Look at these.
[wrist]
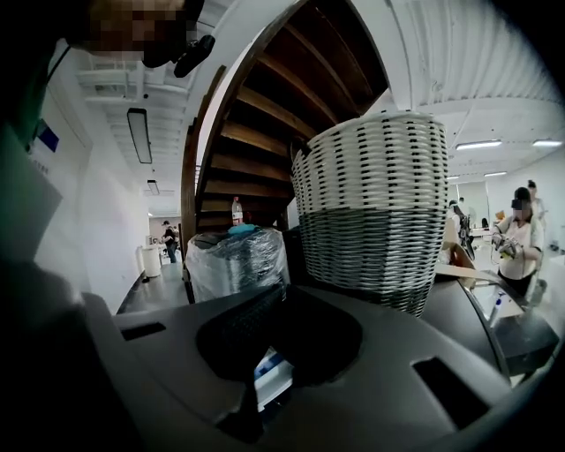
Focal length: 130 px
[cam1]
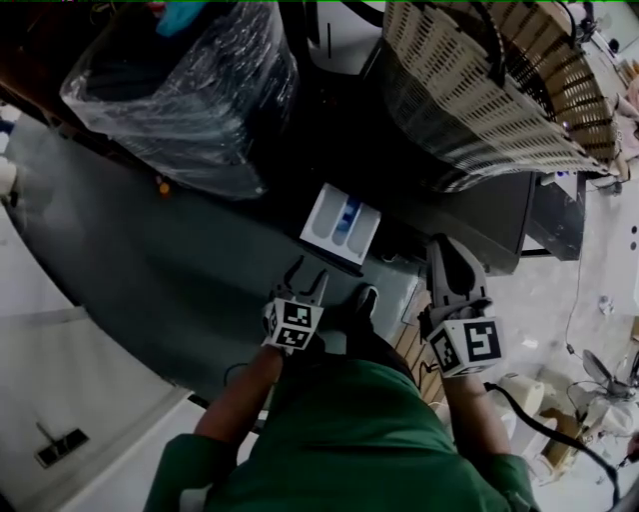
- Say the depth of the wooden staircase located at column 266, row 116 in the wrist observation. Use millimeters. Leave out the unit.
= 895
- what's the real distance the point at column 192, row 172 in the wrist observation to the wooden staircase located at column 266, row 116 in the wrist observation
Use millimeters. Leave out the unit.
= 1032
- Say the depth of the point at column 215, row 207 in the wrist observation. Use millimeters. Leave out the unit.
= 1464
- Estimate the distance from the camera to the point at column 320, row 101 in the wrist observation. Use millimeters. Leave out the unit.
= 997
